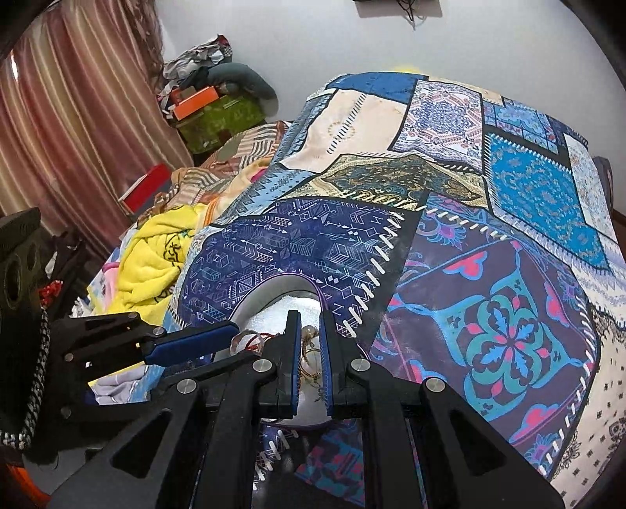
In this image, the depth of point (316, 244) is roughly 19.8 cm.
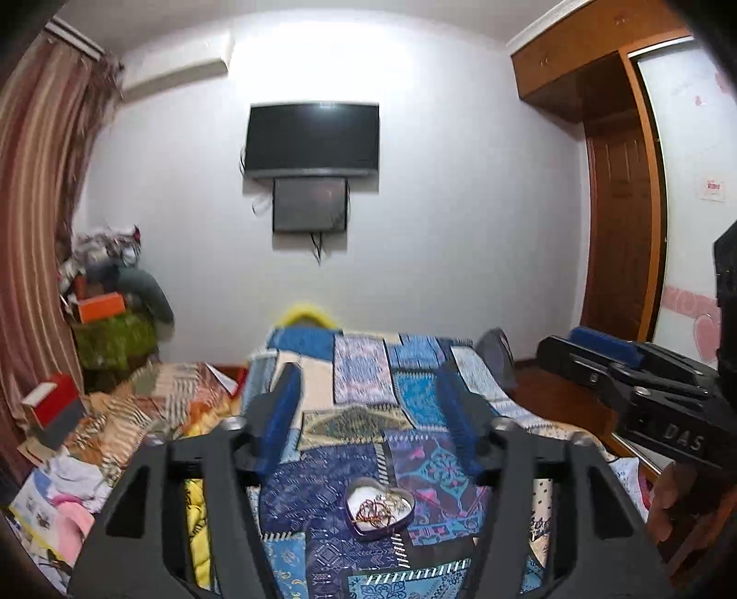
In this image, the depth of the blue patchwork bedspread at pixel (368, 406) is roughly 66.4 cm.
